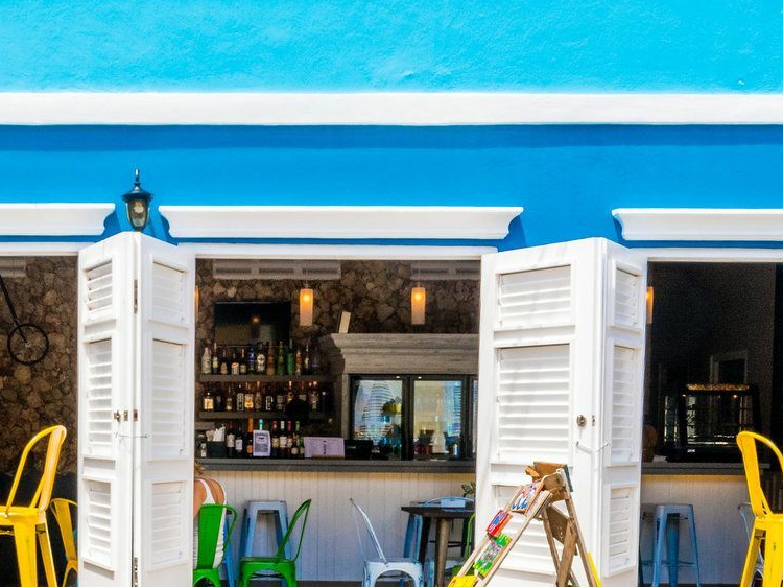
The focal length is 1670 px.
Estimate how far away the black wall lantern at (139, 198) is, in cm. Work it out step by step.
Edges: (137, 172), (134, 231)
Physical size ≈ 31.1 cm
Size in the image = √((137 − 134)² + (231 − 172)²) = 59 px
Distance = focal length × physical size ÷ size in the image = 1670 × 31.1 ÷ 59 = 880.3 cm
